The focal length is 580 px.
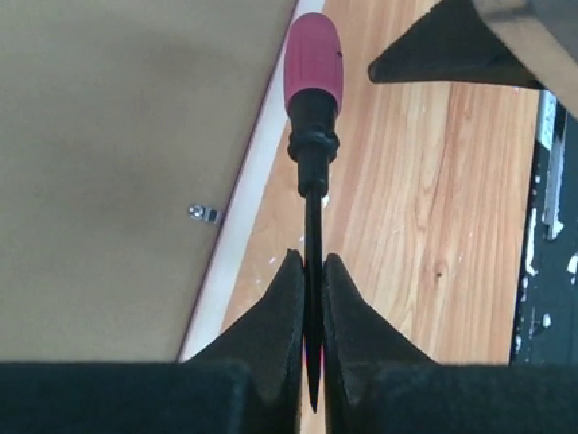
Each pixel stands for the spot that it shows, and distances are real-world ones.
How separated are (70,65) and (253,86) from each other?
96 millimetres

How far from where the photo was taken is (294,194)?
33.3 centimetres

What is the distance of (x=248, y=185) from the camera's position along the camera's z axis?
1.023ft

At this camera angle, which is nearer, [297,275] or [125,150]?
[297,275]

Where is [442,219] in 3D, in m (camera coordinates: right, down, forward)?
(0.096, 0.001, 0.358)

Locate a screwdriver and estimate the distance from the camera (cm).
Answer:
(314, 148), 17.5 cm

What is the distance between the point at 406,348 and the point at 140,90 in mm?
254

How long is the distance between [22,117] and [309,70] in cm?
16.4

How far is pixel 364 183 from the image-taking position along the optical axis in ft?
1.135

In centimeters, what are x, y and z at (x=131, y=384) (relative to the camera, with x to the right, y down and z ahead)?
(-0.9, 1.0, 3.5)

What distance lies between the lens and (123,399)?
0.114 feet

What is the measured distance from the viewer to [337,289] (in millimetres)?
115

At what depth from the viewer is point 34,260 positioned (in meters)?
0.282

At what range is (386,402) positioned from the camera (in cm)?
3.4

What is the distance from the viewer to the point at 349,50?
355 mm

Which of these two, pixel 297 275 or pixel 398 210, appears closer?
pixel 297 275

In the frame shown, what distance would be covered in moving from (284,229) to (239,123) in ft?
0.211

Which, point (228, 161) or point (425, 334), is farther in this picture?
point (425, 334)
